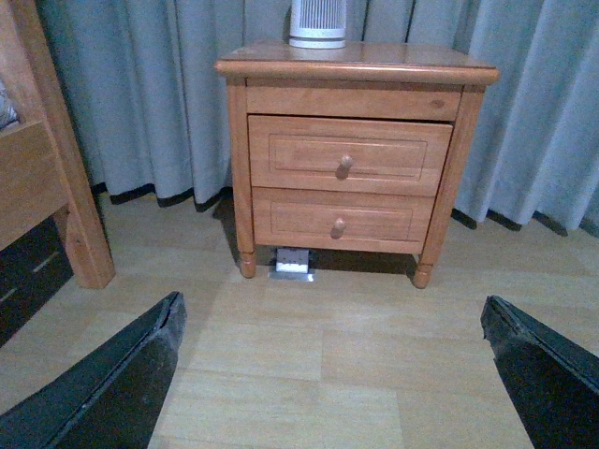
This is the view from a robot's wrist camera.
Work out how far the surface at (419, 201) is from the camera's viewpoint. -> 0.731 m
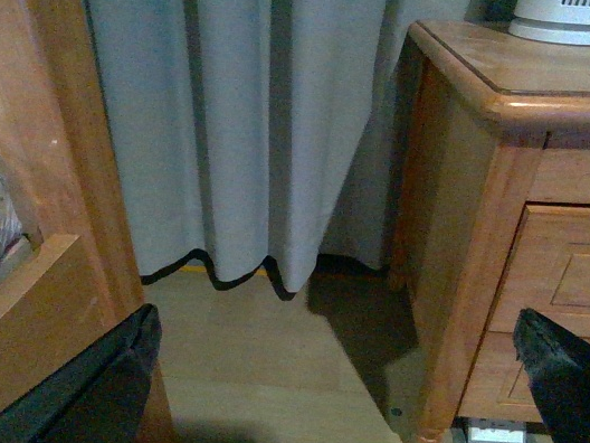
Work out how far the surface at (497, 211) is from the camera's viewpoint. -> 0.380 m
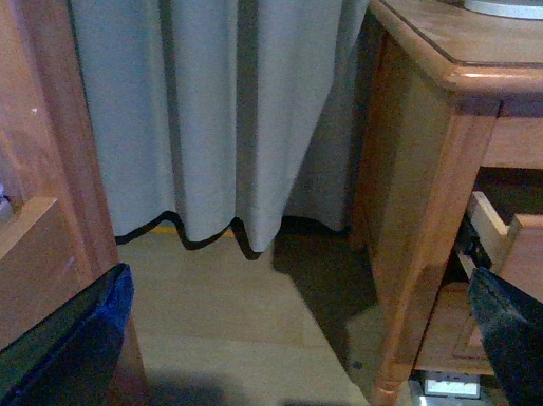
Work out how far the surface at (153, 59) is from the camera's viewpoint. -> 0.714 m
